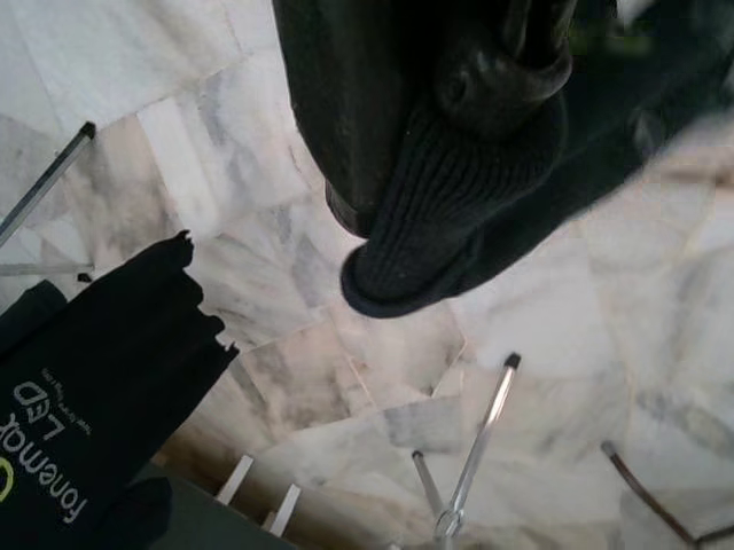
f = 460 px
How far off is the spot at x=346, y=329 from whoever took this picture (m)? 1.088
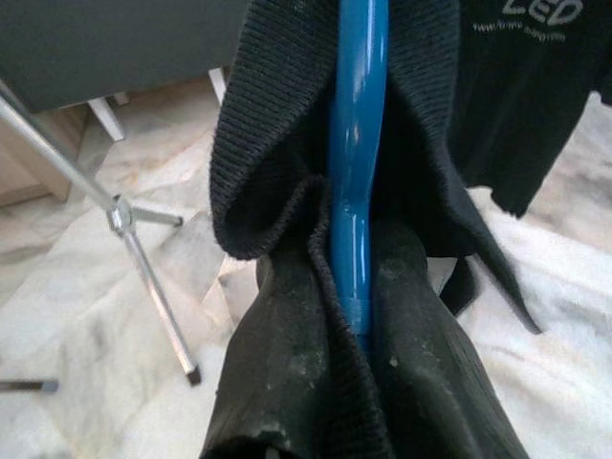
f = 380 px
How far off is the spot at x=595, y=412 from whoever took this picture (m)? 0.672
